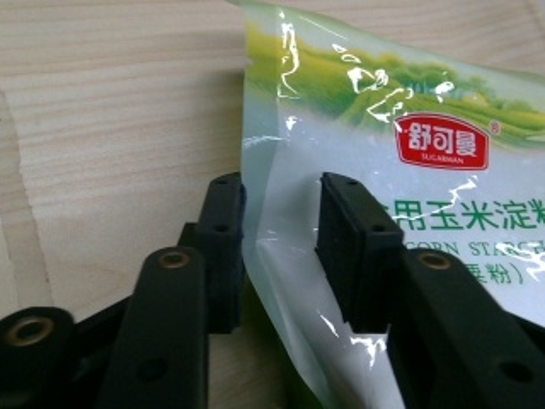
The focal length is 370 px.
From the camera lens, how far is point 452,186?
0.144 m

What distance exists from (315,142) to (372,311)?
6.4 centimetres

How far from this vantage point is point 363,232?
3.13 inches

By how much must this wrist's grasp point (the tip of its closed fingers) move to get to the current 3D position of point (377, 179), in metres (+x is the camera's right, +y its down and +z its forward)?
(0.032, -0.015, 0.022)

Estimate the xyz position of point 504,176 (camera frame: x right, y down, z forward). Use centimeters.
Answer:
(9.4, -1.1, 15.3)

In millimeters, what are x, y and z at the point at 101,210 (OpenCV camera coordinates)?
(-60, 2, 125)

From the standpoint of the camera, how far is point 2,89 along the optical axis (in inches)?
4.97

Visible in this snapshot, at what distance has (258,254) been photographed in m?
0.105

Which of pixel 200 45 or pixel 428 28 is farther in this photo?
pixel 428 28

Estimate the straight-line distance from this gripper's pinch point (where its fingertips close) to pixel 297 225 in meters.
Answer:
0.005

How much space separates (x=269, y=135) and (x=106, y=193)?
2.40 inches

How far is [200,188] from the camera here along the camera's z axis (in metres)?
0.138

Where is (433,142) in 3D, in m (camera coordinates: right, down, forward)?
(0.063, -0.024, 0.147)

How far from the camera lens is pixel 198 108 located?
146mm

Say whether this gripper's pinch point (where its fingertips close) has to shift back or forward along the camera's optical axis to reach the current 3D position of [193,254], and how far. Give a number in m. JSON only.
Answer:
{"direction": "back", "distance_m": 0.037}

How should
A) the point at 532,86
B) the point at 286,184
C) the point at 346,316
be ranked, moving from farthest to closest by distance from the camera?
the point at 532,86, the point at 286,184, the point at 346,316

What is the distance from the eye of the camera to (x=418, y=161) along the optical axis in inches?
5.64

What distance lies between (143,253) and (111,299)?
0.71 inches

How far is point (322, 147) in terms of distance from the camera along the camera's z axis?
12.9cm

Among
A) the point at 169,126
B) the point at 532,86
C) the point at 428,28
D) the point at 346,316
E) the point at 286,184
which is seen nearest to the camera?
the point at 346,316

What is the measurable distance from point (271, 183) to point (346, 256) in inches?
1.57

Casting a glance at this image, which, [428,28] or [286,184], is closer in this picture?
[286,184]

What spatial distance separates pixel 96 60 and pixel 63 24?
19 millimetres

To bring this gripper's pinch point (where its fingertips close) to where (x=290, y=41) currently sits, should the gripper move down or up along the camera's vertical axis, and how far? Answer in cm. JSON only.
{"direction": "up", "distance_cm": 6.5}

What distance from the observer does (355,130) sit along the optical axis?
137 mm

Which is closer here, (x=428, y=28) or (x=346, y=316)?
(x=346, y=316)
